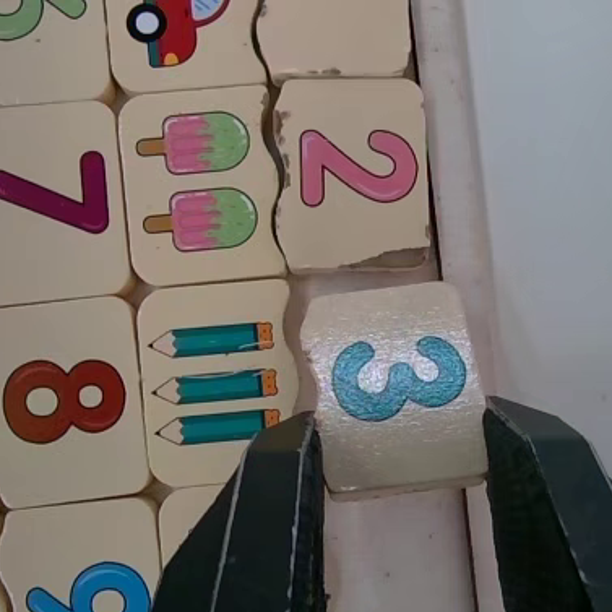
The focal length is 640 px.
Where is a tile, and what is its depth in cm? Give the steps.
Pixel: (47, 239)
Opposite edges: (33, 108), (53, 300)
Span in pixels = √((53 - 33)² + (300 - 108)²) = 193 px
Actual span ≈ 3.5 cm
Distance = focal length · actual span / span in pixels = 640 · 3.5 / 193 = 11.6 cm
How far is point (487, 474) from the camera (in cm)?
9.5
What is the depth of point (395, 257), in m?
0.114
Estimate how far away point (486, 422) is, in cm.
9.5
